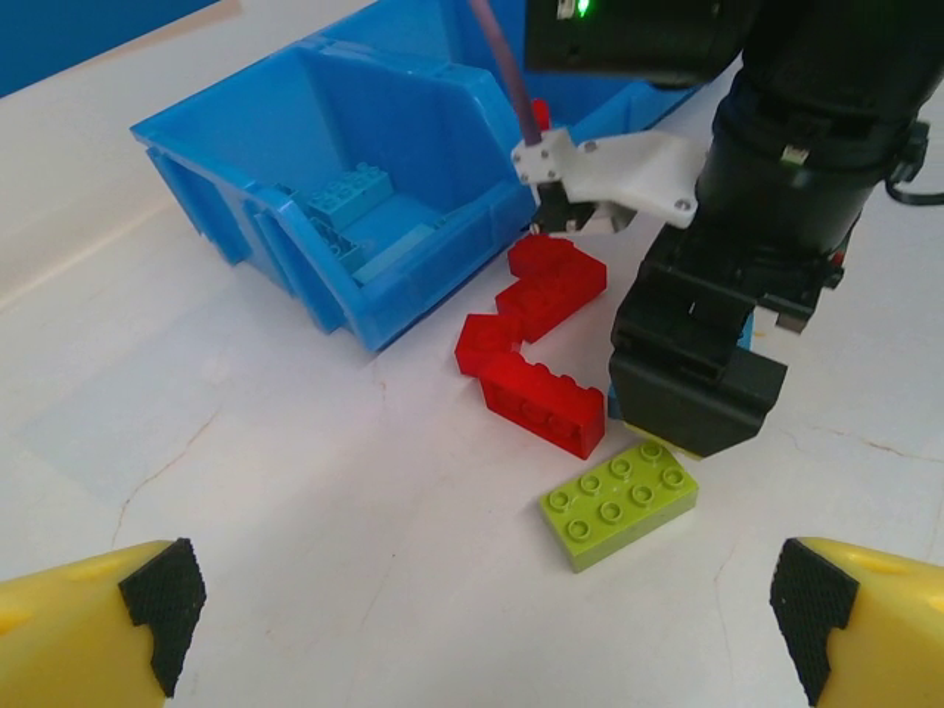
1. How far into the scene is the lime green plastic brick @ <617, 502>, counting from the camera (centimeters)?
approx. 25.0 cm
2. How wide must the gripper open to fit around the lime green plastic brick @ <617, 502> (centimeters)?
approx. 3.4 cm
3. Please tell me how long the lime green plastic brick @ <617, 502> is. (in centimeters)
approx. 6.3 cm
